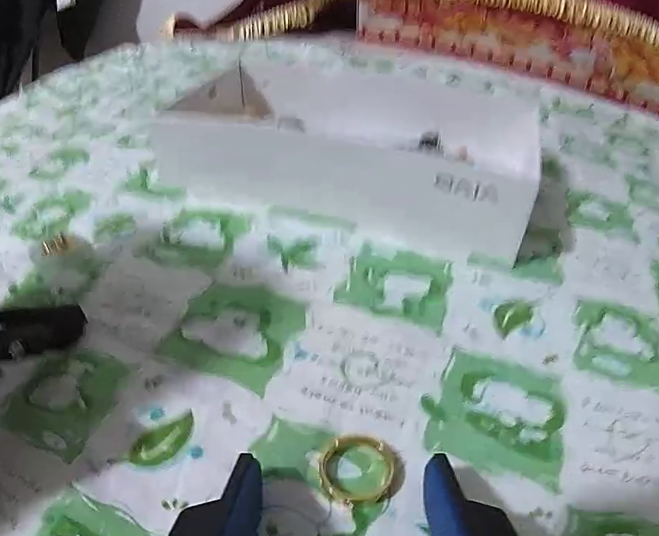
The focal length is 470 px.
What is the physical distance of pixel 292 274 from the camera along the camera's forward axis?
7.43 inches

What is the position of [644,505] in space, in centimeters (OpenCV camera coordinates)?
(9.9, 7.0, 10.8)

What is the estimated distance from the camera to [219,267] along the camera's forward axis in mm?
192

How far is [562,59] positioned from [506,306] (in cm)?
42.6

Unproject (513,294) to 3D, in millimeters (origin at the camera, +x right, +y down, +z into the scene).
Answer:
(75, 9, 181)

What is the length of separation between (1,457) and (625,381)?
22.4 centimetres

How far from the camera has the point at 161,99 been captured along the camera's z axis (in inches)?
14.14

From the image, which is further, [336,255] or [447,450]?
[336,255]

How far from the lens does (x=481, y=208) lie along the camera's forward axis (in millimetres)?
184

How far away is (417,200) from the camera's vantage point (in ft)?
0.636

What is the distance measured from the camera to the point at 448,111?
0.254 m

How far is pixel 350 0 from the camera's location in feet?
1.864

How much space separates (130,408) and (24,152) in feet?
0.906

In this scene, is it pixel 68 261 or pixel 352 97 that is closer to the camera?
pixel 68 261

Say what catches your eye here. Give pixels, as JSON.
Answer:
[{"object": "gold-rimmed green ring", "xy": [359, 465]}]

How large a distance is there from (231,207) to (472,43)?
421mm

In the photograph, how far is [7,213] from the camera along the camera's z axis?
233mm
